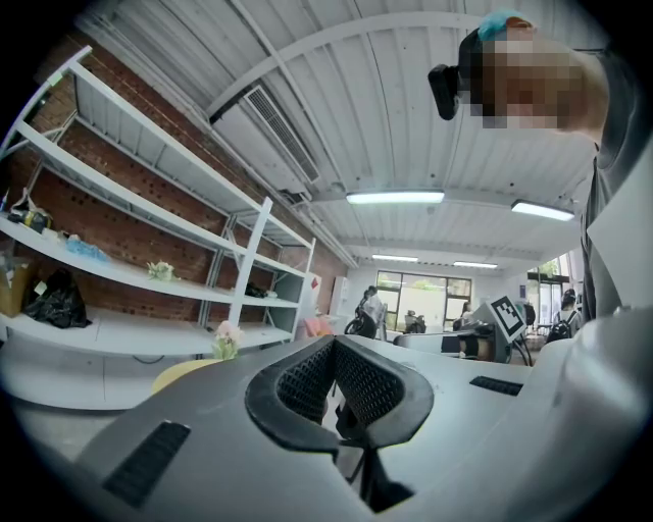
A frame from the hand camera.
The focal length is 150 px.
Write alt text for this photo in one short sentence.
A fisheye view of a bright room with a brick wall, white shelves, a black gripper and a person in a cap leaning in.
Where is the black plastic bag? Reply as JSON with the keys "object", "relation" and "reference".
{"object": "black plastic bag", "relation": "on", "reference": "white shelf"}
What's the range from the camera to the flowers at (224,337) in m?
about 0.50 m
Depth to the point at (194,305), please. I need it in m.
about 1.32 m
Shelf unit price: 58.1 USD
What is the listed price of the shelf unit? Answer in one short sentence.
The shelf unit is listed at 58.1 USD.
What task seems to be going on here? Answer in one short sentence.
The gripper seems to be held over a mostly clear grey table, but no specific task is clear.
